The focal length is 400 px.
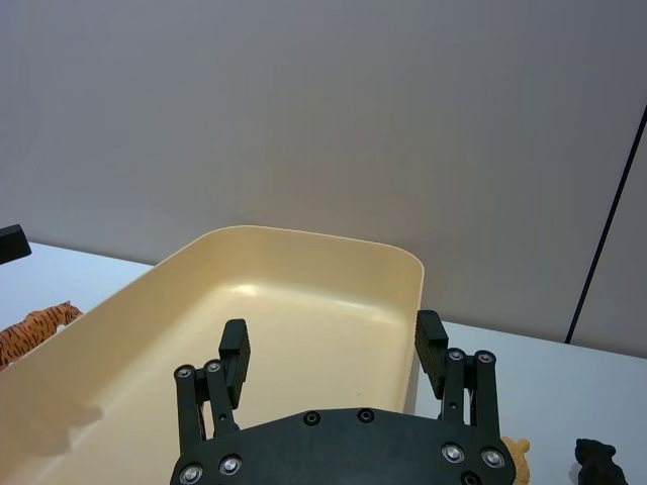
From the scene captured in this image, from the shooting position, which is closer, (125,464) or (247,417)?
(125,464)

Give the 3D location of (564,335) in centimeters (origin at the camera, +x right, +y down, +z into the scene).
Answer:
(25.2, 9.7, 41.1)

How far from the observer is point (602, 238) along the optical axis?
1.174 ft

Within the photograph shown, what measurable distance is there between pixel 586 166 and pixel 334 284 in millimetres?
270

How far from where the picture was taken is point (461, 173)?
0.372 m

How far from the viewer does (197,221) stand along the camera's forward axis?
0.495 meters

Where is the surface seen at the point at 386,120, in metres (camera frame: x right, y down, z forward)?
(0.060, -0.114, 0.371)

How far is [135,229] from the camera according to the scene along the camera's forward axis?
1.746 ft

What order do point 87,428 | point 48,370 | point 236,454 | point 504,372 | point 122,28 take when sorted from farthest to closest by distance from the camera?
1. point 122,28
2. point 504,372
3. point 87,428
4. point 48,370
5. point 236,454

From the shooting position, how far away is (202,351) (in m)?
0.394

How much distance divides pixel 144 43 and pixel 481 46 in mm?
330

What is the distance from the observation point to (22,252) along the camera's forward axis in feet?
1.037

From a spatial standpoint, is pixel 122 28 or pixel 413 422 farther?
pixel 122 28

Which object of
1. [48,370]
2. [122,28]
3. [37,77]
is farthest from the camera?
[37,77]

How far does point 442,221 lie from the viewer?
0.399 metres

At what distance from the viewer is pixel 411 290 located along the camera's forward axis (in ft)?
1.313

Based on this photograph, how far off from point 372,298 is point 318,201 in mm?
124

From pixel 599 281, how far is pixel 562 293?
0.034 meters

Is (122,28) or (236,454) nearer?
(236,454)

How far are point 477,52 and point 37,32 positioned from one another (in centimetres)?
46.6

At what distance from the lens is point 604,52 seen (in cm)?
29.8

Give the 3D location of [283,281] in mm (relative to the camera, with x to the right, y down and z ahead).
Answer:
(-46, 46, 476)

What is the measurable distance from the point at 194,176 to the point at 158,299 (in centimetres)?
15.5
